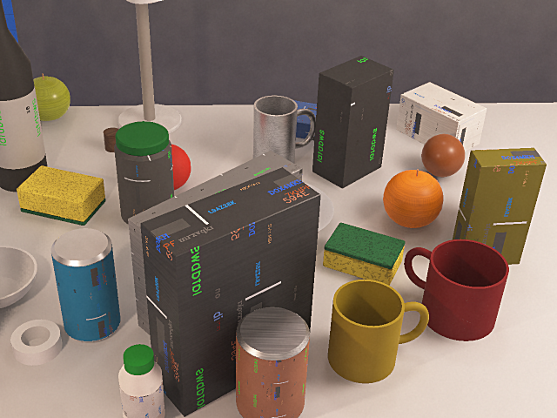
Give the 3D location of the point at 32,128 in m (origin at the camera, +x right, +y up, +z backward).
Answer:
(-0.350, 0.115, -1.113)

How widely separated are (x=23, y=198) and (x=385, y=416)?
23.20 inches

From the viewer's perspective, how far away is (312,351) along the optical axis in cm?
91.0

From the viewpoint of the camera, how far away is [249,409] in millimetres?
807

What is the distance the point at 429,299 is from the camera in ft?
3.065

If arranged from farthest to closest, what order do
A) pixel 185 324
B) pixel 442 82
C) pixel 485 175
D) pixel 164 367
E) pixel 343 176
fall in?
pixel 442 82 → pixel 343 176 → pixel 485 175 → pixel 164 367 → pixel 185 324

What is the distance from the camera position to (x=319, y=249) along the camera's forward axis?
1.066 m

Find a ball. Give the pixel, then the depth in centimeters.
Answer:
(443,155), 118.0 centimeters

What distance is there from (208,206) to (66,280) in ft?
0.668

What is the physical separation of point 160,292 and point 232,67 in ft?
3.252

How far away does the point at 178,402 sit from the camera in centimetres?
82.4

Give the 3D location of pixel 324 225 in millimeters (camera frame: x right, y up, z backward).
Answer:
(63, -22, -1082)

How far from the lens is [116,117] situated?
1.342m

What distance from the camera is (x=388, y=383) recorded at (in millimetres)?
874

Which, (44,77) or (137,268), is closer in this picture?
(137,268)

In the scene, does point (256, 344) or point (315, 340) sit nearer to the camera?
point (256, 344)

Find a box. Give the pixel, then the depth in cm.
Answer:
[352, 120], 112.4 cm

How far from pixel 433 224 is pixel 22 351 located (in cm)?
58.4

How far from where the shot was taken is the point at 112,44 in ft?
5.316
